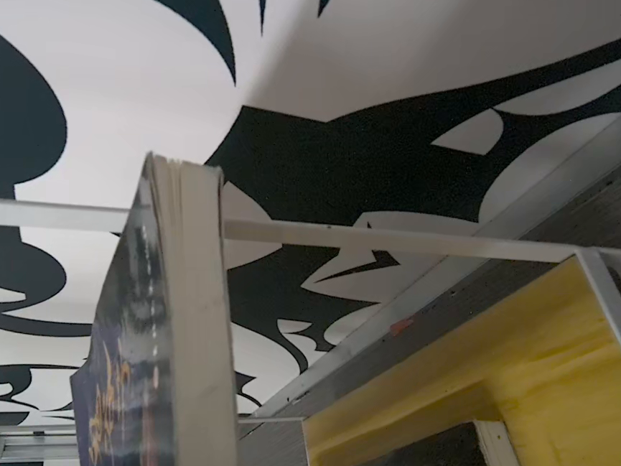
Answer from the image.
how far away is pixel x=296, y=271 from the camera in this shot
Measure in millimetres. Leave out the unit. 385
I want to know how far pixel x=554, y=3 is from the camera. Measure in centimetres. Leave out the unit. 22.7
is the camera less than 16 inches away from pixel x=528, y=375 yes
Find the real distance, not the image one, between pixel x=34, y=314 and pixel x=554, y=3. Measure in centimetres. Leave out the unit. 40.9
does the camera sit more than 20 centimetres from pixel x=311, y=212 yes
